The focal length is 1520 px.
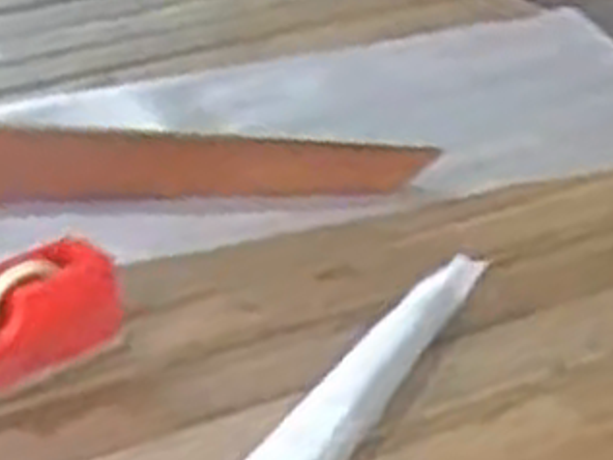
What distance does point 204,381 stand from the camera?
1594mm

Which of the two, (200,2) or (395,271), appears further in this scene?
(200,2)

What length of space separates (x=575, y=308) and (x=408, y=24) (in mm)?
967

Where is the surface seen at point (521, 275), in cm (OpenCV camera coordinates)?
(24.3, 5.1, 170.7)

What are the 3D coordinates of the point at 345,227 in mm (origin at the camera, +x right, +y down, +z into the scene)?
(43, -3, 1691)

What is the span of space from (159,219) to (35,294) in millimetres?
240

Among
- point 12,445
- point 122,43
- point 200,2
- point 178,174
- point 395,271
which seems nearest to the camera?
point 12,445

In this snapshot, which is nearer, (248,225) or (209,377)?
(209,377)

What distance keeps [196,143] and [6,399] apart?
585 mm

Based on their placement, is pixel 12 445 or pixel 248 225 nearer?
pixel 12 445

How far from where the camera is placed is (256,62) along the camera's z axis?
2.29 metres

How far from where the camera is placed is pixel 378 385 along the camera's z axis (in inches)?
58.52

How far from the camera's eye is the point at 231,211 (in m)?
1.80

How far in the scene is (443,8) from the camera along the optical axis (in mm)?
2597

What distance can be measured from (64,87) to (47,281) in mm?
690

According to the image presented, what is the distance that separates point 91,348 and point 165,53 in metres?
0.87

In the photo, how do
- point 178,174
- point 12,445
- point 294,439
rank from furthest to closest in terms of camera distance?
1. point 178,174
2. point 12,445
3. point 294,439

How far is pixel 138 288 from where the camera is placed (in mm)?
1592

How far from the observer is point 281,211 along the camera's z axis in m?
1.78

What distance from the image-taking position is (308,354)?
5.339 ft

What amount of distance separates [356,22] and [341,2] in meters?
0.11

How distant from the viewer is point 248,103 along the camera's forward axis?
2.14m

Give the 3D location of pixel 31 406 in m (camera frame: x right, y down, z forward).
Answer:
(-0.280, 0.180, 1.545)
